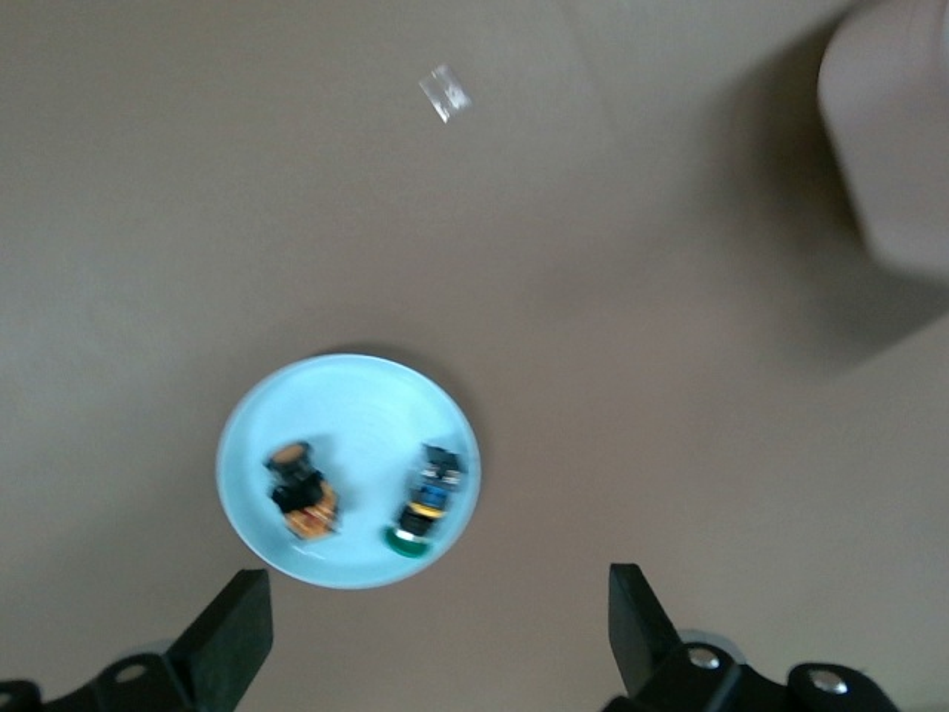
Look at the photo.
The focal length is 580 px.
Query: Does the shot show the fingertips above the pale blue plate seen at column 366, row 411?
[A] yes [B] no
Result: [B] no
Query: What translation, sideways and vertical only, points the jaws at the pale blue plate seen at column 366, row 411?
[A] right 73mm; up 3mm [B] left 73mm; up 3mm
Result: [B] left 73mm; up 3mm
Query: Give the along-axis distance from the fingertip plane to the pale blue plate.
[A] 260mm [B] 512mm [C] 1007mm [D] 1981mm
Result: [A] 260mm
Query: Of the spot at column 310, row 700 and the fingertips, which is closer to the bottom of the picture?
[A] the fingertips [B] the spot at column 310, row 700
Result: [B] the spot at column 310, row 700
